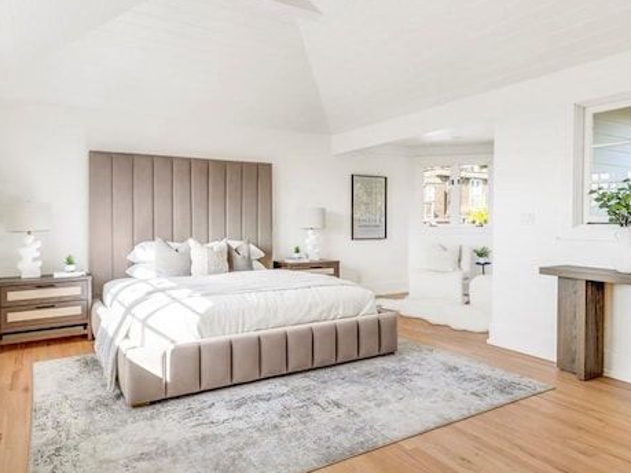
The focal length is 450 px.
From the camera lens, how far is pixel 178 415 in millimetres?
2712

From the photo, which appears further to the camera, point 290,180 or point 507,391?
point 290,180

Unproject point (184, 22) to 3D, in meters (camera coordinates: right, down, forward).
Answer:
(-1.14, -1.87, 3.82)

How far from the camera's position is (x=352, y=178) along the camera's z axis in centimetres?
668

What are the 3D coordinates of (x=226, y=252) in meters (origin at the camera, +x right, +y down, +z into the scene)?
(-0.95, 0.16, 4.77)

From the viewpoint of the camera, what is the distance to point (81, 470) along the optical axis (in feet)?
6.91

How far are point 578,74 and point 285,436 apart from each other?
3.42 m

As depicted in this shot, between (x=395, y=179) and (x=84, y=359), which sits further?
(x=395, y=179)

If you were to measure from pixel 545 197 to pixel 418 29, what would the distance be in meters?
1.78

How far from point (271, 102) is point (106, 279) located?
273cm

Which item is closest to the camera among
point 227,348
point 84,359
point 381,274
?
point 227,348

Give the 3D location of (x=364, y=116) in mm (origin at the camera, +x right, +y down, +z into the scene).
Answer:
(604, -1491, 5546)

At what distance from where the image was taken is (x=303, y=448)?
7.70ft

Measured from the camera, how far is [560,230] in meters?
3.84

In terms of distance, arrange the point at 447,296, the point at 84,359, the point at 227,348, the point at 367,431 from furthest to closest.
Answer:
the point at 447,296, the point at 84,359, the point at 227,348, the point at 367,431

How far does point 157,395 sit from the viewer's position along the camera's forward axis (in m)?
2.85

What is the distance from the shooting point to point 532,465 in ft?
7.36

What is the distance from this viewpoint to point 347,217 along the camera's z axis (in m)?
6.67

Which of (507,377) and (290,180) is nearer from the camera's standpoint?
(507,377)

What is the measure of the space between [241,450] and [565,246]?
3023 mm

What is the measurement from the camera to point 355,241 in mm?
6778

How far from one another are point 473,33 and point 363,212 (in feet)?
11.5

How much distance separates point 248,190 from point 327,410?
3.33 meters
